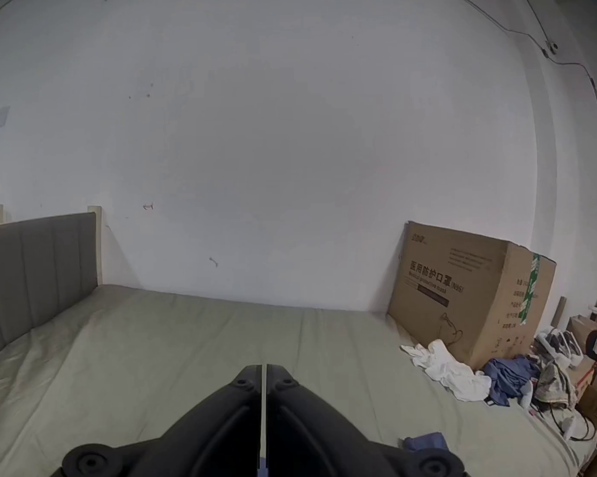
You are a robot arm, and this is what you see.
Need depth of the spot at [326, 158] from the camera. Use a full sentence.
The image puts the spot at [326, 158] at a depth of 108.9cm.
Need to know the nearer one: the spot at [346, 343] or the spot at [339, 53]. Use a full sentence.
Measured from the camera, the closer of the spot at [346, 343] and the spot at [339, 53] is the spot at [346, 343].
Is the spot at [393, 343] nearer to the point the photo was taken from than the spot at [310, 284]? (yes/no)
yes
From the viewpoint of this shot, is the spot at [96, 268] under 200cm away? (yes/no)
yes
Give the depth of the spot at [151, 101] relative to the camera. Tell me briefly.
From the lens, the spot at [151, 101] is about 90.0cm away.
